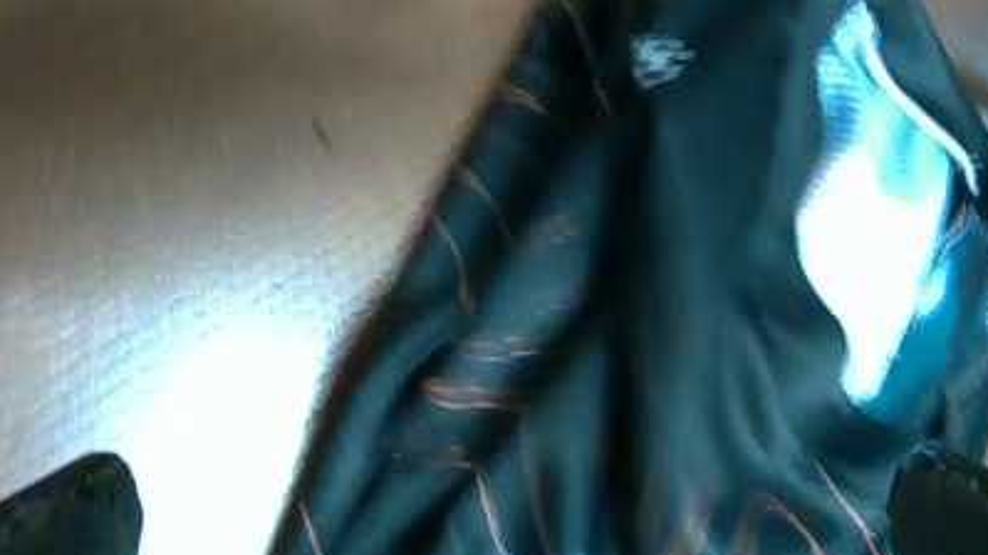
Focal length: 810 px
1. Sideways, where's the jersey @ (684,305) compared to the fingertips? [mm] Answer in JSON. Positive means right.
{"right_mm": 32}
